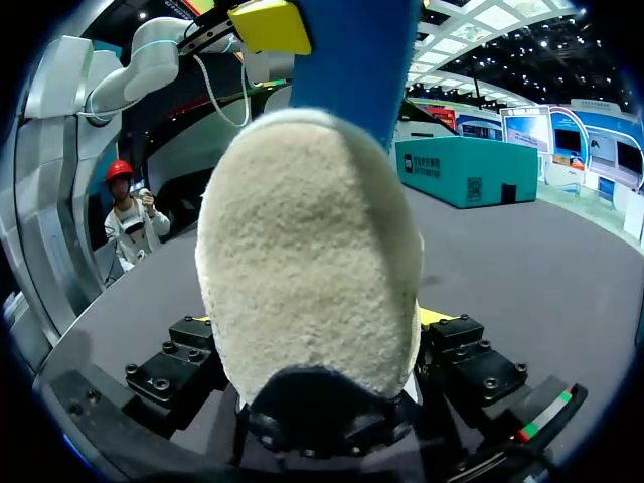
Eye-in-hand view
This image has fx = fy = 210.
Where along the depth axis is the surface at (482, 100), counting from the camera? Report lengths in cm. 440.3 cm
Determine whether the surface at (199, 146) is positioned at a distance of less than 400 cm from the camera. Yep
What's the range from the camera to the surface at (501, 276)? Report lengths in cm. 15.3 cm
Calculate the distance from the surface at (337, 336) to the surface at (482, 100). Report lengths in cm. 790.5 cm
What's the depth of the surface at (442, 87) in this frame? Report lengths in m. 4.714 m
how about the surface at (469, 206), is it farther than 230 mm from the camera Yep
